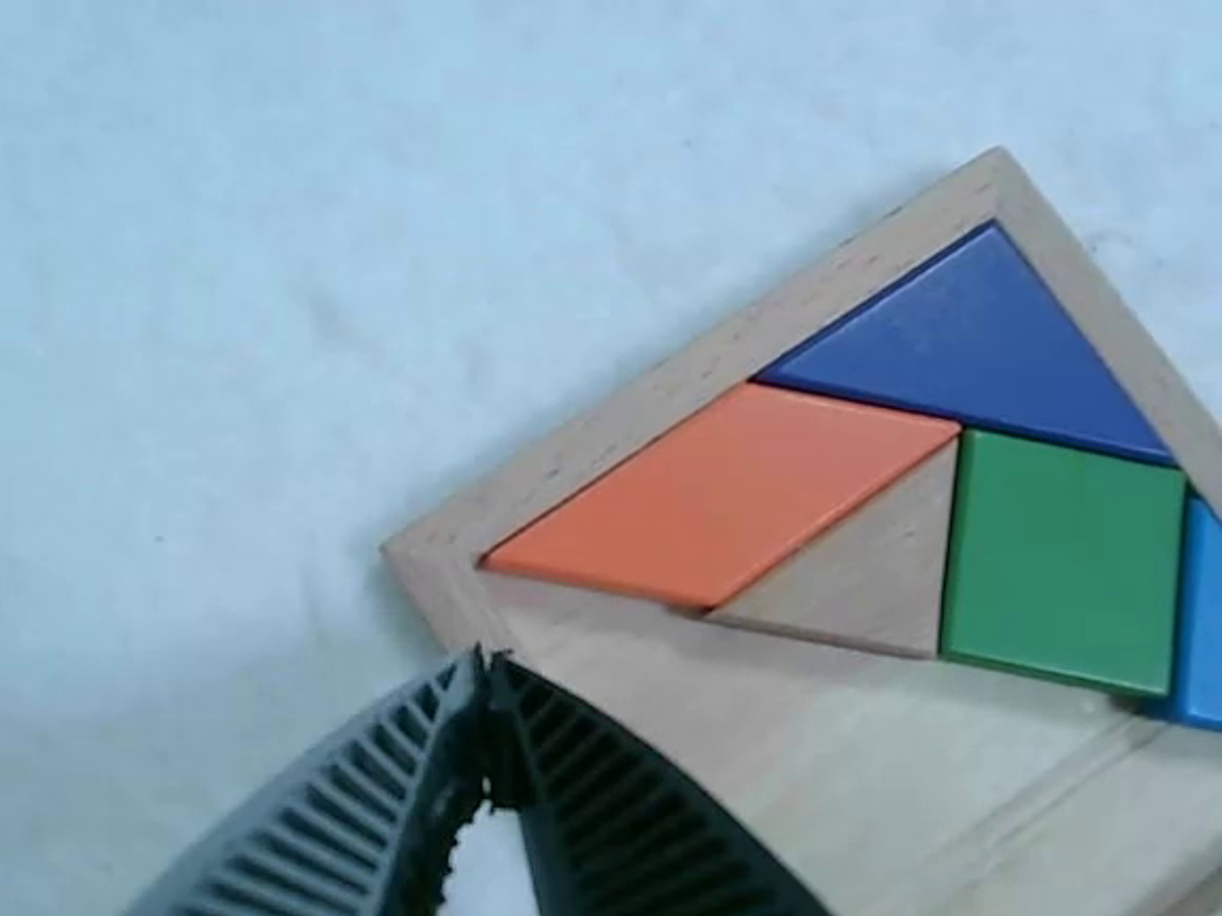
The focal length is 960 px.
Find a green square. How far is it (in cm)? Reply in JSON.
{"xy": [1063, 557], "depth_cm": 14.3}
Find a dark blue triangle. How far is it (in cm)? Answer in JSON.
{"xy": [978, 343], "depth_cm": 14.9}
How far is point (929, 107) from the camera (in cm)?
16.6
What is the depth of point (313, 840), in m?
0.094
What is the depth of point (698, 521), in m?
0.141
